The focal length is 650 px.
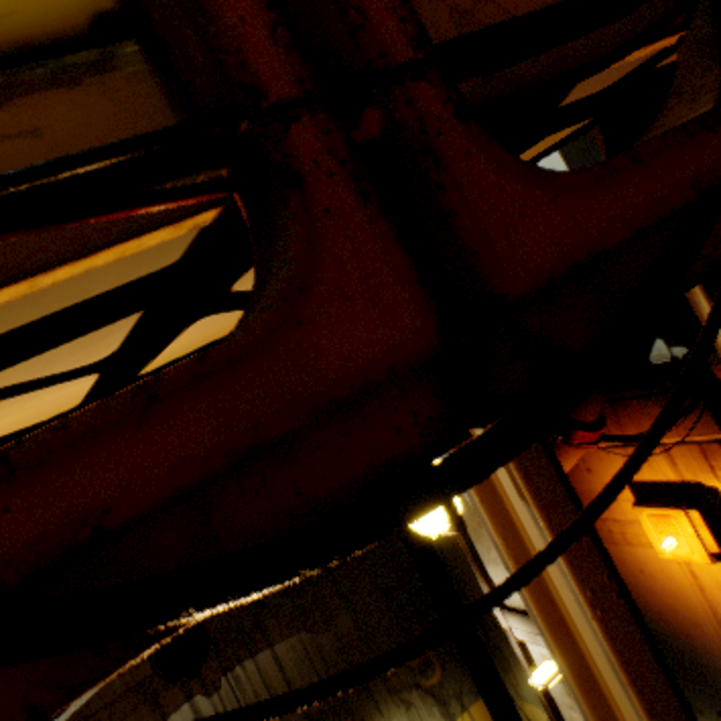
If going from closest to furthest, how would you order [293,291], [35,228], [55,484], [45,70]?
[55,484]
[35,228]
[293,291]
[45,70]

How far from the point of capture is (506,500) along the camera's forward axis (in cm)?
397

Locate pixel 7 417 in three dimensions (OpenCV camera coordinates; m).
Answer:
(-1.06, 0.17, 1.83)

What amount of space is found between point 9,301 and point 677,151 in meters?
0.83

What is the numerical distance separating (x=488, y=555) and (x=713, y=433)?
2.64 m

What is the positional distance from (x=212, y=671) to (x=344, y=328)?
32.8 feet

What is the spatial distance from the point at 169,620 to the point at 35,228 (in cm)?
34

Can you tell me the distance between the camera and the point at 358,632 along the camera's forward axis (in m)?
10.5

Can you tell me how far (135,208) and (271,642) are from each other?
33.6 ft

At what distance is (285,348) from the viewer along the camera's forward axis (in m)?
0.57

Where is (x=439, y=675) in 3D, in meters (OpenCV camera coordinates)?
(1.11, 4.86, 10.99)

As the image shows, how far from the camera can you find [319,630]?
10.2 meters

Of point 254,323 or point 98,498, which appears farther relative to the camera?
point 254,323

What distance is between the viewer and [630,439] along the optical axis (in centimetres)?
666

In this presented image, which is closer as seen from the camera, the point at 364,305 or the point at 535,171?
the point at 364,305

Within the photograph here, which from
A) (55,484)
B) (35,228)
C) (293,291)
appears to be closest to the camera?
(55,484)

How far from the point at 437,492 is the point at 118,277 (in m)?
0.51

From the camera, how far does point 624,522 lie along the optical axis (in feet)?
23.9

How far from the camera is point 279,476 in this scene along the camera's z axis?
1.99 ft

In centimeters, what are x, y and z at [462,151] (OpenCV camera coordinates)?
(10, -23, 70)

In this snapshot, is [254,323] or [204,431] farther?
[254,323]

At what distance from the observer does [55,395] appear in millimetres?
1902

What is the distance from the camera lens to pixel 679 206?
85cm
